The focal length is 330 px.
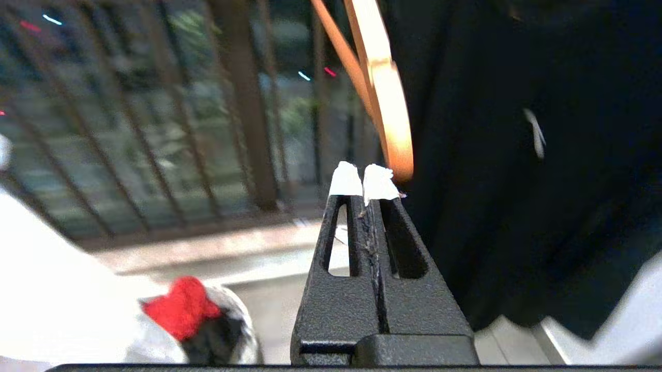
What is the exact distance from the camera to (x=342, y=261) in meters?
1.374

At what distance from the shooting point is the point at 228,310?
3.380 ft

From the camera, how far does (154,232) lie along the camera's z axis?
123.4cm

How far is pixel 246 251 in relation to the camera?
121.3cm

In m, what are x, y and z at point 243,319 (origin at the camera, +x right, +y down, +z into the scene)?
(-0.266, 0.391, 0.994)

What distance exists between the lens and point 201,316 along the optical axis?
0.941 metres

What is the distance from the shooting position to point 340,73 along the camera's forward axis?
0.942 meters

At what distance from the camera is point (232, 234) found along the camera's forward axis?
49.13 inches

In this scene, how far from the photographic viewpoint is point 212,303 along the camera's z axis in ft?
3.306

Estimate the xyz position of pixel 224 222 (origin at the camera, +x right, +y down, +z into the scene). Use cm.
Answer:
(-40.6, 13.0, 124.8)

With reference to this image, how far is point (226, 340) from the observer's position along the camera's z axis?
3.082ft
